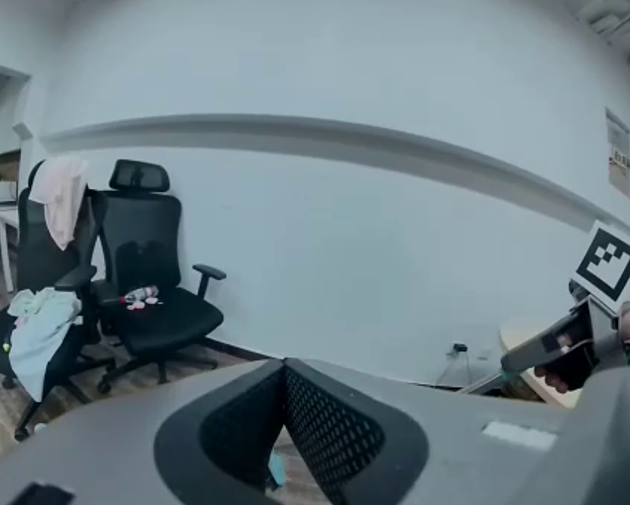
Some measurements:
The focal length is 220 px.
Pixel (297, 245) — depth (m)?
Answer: Estimated at 1.237 metres.
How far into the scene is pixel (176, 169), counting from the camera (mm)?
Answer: Around 1192 millimetres.
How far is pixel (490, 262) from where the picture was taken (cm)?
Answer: Somewhere near 118.9 centimetres.
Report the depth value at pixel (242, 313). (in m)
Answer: Approximately 1.345 metres.
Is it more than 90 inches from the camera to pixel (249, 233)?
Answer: no
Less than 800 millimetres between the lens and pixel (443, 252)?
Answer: no
